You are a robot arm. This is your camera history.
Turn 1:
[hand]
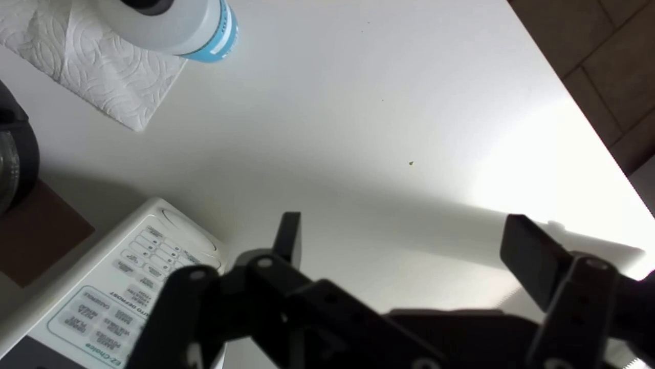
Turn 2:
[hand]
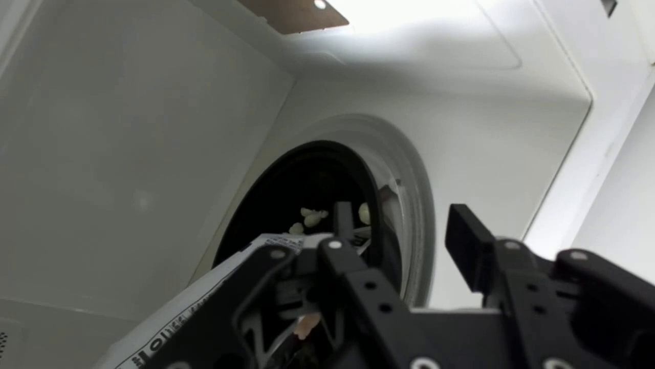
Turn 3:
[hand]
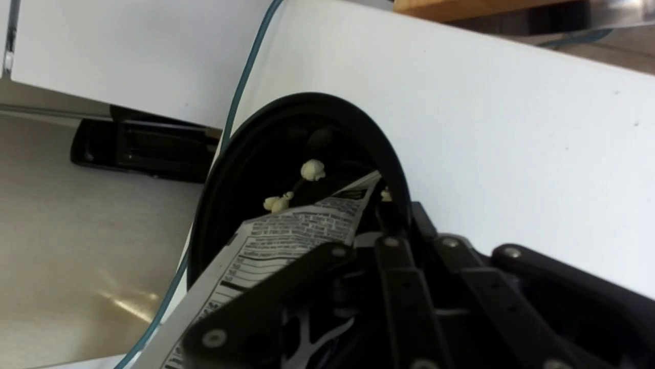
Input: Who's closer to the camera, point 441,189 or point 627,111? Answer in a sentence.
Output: Of point 441,189 and point 627,111, nearest the camera position is point 627,111.
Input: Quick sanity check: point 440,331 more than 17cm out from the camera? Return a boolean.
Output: False
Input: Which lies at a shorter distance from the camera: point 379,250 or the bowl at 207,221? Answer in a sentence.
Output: In the depth comparison of point 379,250 and the bowl at 207,221, the closer one is point 379,250.
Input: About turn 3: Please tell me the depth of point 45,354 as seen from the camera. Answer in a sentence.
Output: From where the picture was taken, point 45,354 is about 79.8cm away.
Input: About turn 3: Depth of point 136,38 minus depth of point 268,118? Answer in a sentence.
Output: The distance from the camera to point 136,38 minus the distance to point 268,118 comes out to 68.3cm.
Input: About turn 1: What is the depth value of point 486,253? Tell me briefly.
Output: The z-distance from the camera to point 486,253 is 47.8cm.
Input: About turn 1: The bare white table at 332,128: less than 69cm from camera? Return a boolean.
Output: True
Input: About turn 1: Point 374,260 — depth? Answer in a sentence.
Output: Relative to the camera, point 374,260 sits at a depth of 46.4cm.
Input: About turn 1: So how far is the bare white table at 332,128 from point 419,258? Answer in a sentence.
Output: The direct distance between the bare white table at 332,128 and point 419,258 works out to 19.7cm.
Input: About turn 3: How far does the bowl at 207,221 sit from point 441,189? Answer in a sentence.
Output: The straight-line distance between point 441,189 and the bowl at 207,221 is 15.2cm.
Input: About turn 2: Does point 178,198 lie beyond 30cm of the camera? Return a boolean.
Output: True
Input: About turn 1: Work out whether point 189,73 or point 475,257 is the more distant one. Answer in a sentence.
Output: Given point 189,73 and point 475,257, the farther one from the lens is point 475,257.
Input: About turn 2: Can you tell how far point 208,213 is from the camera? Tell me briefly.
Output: The z-distance from the camera to point 208,213 is 45.0cm.
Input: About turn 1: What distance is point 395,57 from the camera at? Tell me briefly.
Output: The camera sees point 395,57 at a depth of 40.2cm.
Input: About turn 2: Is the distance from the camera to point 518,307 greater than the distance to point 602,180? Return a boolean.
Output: False
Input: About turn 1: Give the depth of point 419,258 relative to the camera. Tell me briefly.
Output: Point 419,258 sits 47.0cm from the camera.
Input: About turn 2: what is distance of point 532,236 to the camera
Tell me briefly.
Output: The camera sees point 532,236 at a depth of 19.9cm.
